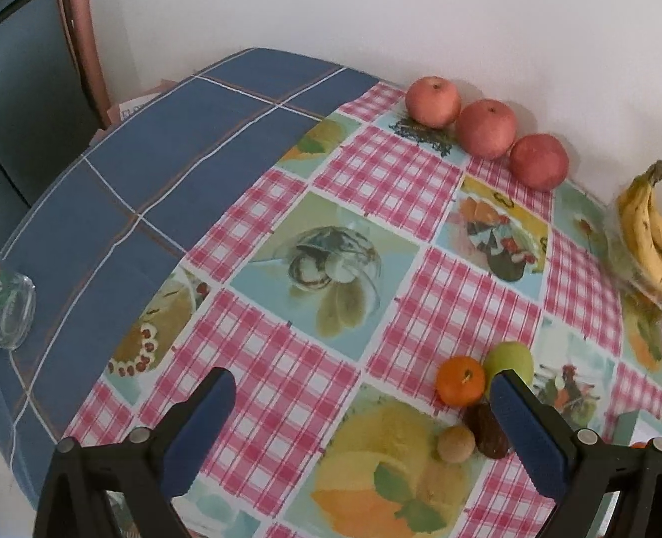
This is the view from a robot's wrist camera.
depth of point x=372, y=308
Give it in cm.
22.6
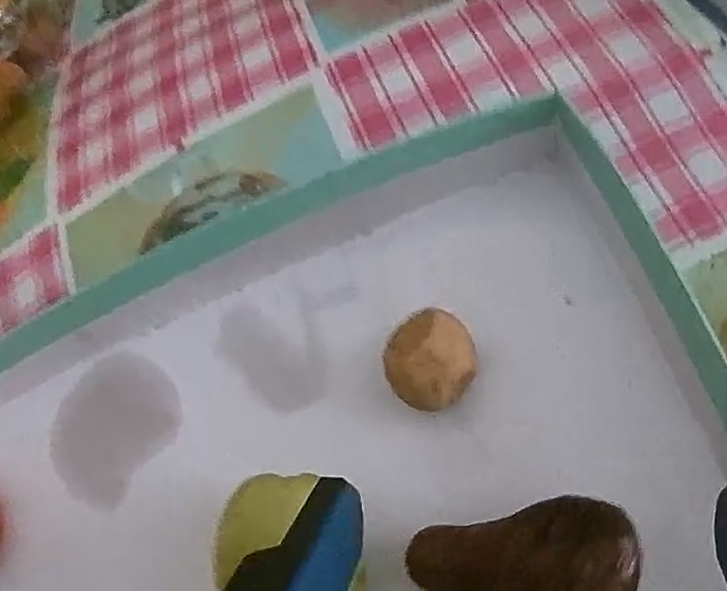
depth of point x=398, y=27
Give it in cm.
23.0
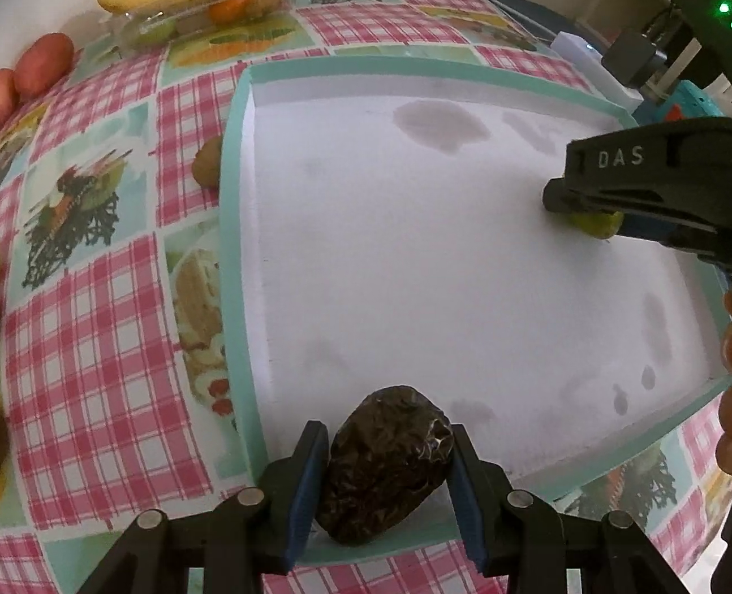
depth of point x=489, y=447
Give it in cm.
12.5
